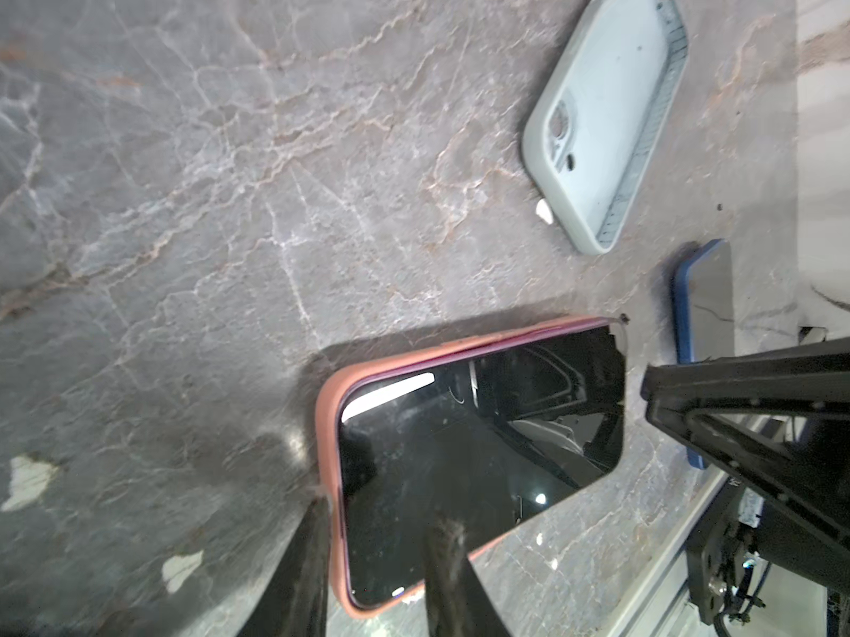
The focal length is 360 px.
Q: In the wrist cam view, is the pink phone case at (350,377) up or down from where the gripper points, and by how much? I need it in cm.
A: up by 2.7
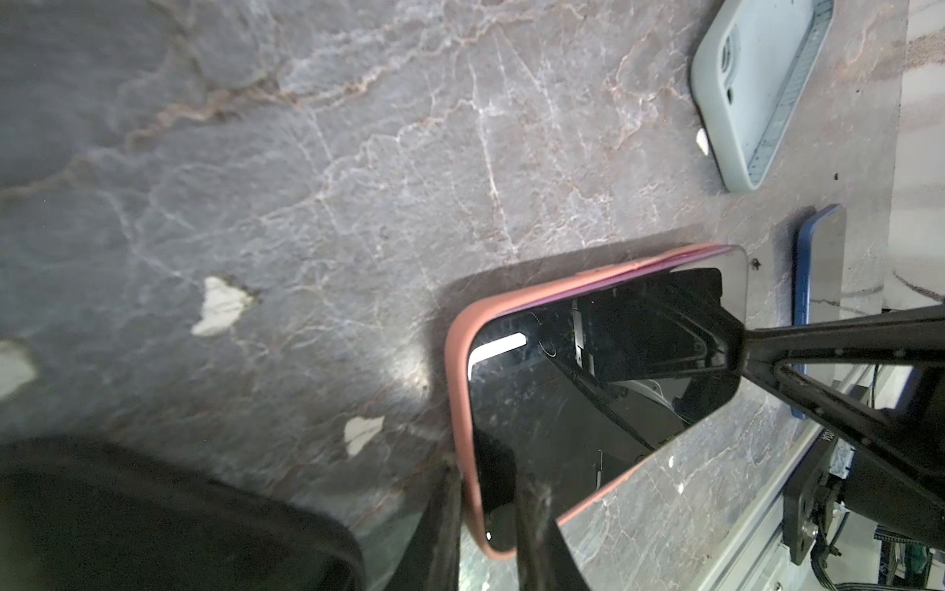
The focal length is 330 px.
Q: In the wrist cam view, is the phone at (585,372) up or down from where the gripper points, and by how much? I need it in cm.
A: up by 1.9
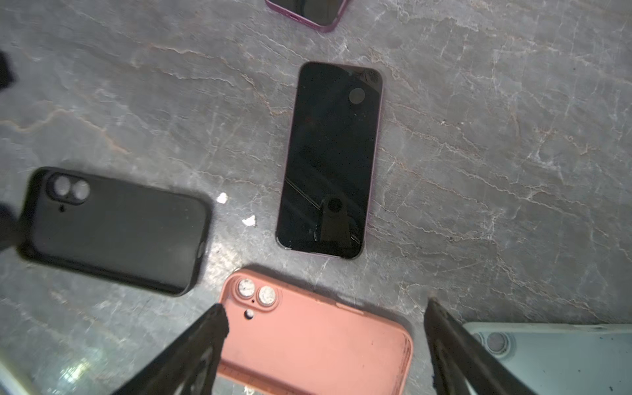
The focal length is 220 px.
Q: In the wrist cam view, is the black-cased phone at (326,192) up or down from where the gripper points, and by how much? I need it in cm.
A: up by 0.5
